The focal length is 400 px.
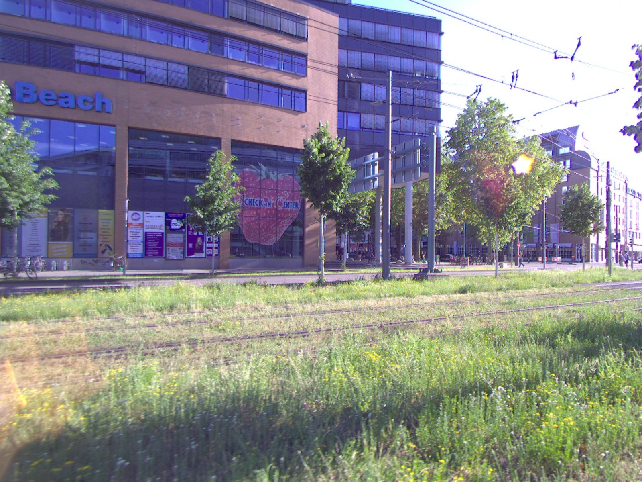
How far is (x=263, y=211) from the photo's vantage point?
114 feet

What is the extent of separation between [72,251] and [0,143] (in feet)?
67.6

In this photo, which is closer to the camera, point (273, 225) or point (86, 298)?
point (86, 298)

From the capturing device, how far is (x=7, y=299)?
10.8m

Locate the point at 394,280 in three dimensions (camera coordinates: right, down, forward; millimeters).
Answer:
(3207, 1637, 16974)

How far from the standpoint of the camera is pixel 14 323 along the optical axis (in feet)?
27.3

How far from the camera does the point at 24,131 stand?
21271 mm

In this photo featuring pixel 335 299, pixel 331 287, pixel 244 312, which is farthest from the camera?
pixel 331 287

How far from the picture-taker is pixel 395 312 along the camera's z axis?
33.4 ft

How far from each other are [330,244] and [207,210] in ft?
48.8

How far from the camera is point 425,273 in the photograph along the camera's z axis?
19.1m

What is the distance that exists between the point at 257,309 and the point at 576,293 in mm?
11907

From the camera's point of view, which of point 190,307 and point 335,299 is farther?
point 335,299

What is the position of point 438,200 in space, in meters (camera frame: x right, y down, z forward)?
(10.55, -3.47, 34.97)

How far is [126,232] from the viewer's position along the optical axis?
30546 millimetres

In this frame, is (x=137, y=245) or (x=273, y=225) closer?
(x=137, y=245)

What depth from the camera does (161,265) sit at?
103 ft

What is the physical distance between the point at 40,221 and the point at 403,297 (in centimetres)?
2768

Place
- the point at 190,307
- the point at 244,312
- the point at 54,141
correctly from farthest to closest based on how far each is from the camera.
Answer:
the point at 54,141 > the point at 190,307 > the point at 244,312

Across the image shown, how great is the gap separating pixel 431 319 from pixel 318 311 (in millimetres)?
2757

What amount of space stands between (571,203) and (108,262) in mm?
33824

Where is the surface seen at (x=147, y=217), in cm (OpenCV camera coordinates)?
(-1332, -172, 3110)

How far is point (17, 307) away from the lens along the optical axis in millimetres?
9355
